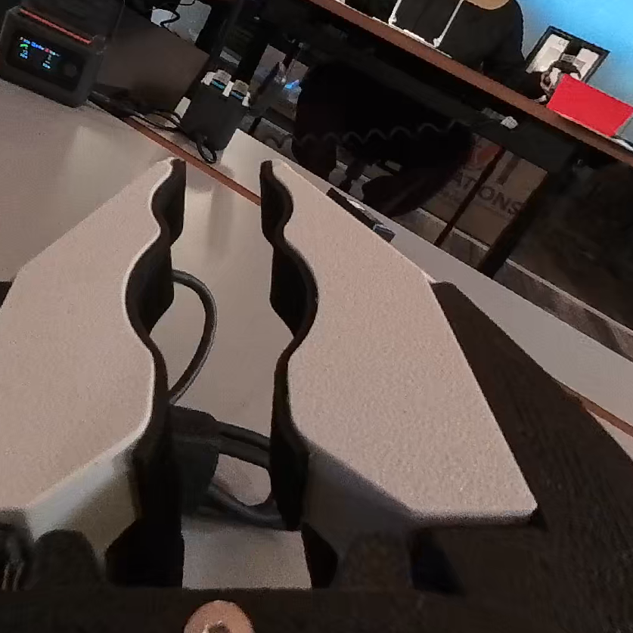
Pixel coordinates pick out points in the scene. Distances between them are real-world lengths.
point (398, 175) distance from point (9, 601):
81.5 inches.
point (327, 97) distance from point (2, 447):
72.9 inches.
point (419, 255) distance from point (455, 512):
20.4 inches.
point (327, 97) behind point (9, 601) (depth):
68.2 inches.
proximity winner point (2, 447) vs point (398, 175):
Point (2, 447).
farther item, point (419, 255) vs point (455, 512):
Point (419, 255).
